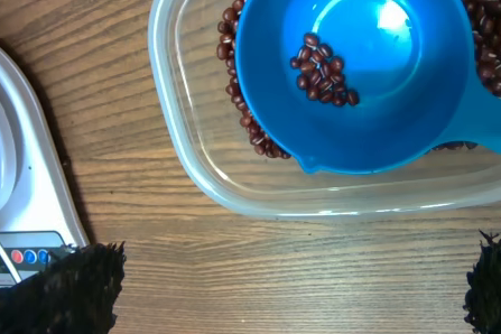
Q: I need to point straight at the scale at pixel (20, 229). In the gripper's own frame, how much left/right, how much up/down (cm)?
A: Left 21.5 centimeters, down 11.2 centimeters.
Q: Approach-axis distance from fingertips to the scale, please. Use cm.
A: Approx. 14.5 centimeters.
